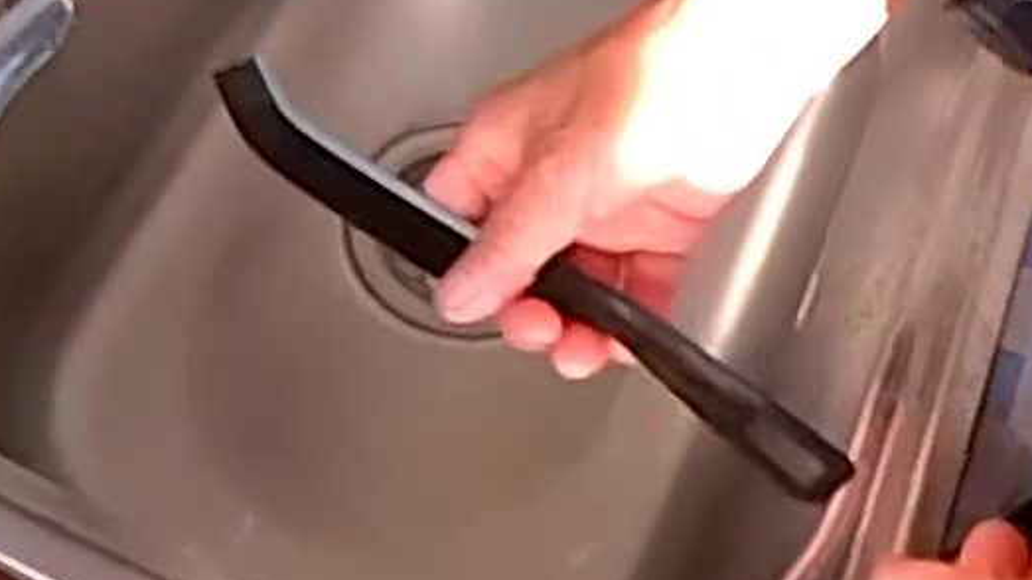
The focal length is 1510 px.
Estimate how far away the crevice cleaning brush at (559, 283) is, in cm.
44.8
